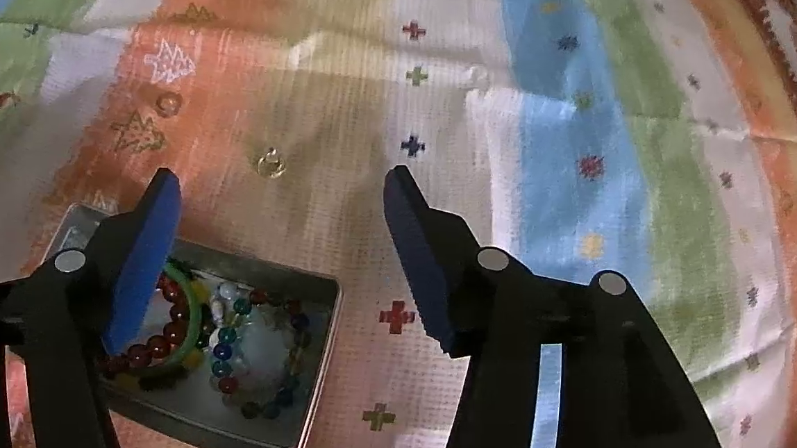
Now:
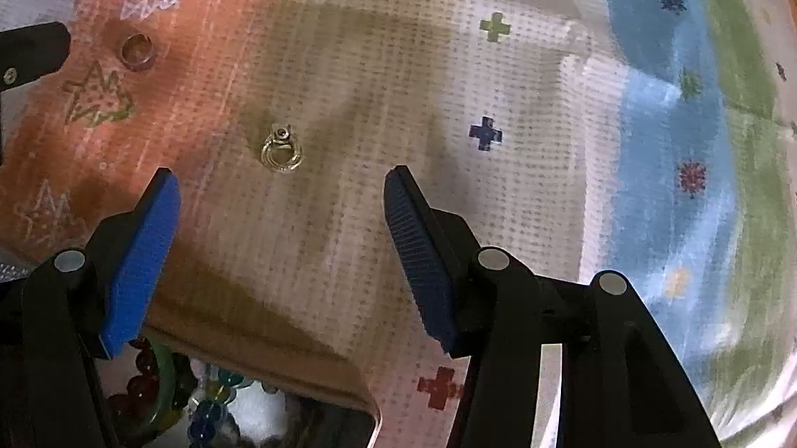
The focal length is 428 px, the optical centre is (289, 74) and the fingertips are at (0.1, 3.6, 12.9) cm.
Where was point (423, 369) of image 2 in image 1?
[381, 304]
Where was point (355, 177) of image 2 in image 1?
[323, 180]
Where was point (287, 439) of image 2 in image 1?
[285, 363]
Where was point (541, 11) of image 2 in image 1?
[450, 62]
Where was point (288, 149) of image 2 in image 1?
[276, 163]
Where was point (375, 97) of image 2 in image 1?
[334, 127]
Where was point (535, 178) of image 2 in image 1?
[450, 173]
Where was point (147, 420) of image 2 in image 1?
[177, 355]
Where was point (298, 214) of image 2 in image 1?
[285, 204]
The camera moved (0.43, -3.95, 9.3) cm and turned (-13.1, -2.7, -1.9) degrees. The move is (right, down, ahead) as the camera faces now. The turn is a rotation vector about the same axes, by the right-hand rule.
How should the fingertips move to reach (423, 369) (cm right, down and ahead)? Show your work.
Match in image 1: (381, 304)
Lens distortion: too large to triangulate
Depth ≈ 13.5 cm
Right of the camera ≈ 5.3 cm
Down from the camera ≈ 11.8 cm
Offset = (right, down, depth) − fingertips = (5.3, 11.8, 13.5) − (0.1, 3.6, 12.9) = (5.2, 8.2, 0.6) cm
Between the fingers? no
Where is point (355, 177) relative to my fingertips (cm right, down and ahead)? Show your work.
Match in image 1: (323, 180)
Lens distortion: small
With the camera's turn undone = (323, 180) rotated by (13.1, 2.7, 1.9) degrees = (340, 82)
Shift in y = 82 − 177 = -95 px
Pixels from centre = 82 − 74 = 8 px
Depth = (focal length × move down − pixels from centre × move ahead) ÷ shift = (428 × (-3.95) − 8 × 9.3) ÷ (-95) = (-1690.6 − 74.4) ÷ (-95) = -1765 ÷ (-95) = 18.6 cm
Right of the camera ≈ 2.9 cm
Down from the camera ≈ 4.6 cm
Offset = (right, down, depth) − fingertips = (2.9, 4.6, 18.6) − (0.1, 3.6, 12.9) = (2.8, 1.0, 5.7) cm
Between the fingers? no
